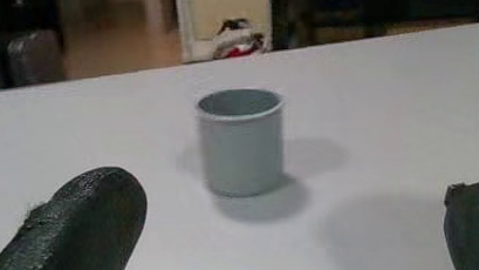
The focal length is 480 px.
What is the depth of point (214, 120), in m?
0.38
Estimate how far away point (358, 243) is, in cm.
34.1
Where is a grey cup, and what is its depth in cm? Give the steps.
Location: (239, 119)
Edges: (200, 143), (281, 143)
Size in the image = 281 - 200 = 81 px
Actual size ≈ 6.8 cm
Distance = focal length * actual size / size in the image = 480 * 6.8 / 81 = 40.3 cm
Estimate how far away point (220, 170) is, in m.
0.40
